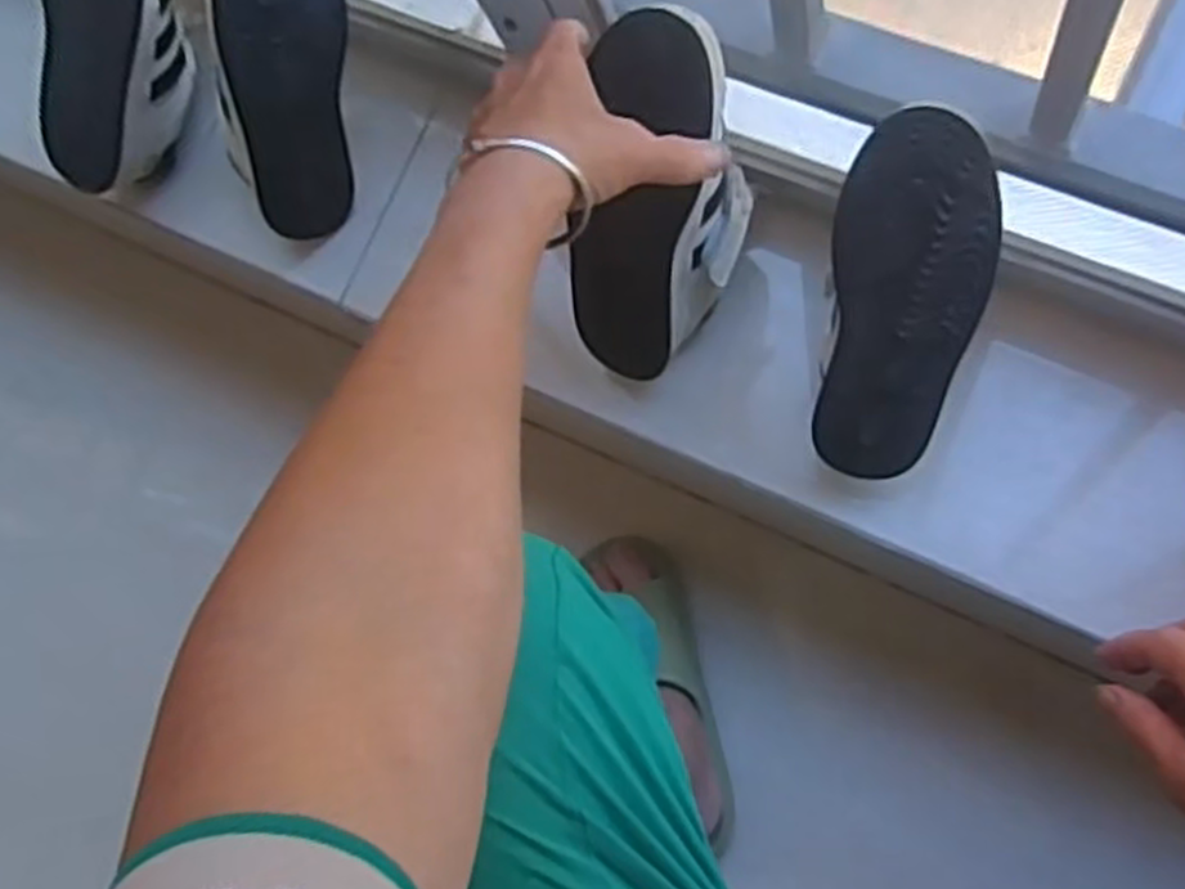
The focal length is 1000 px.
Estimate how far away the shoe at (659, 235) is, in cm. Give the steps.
Edges: (682, 9), (644, 382)
Physical size across the line of sight ≈ 19.8 cm
Size in the image = √((682 - 644)² + (382 - 9)²) = 375 px
Depth = focal length · physical size / size in the image = 1000 · 19.8 / 375 = 52.8 cm
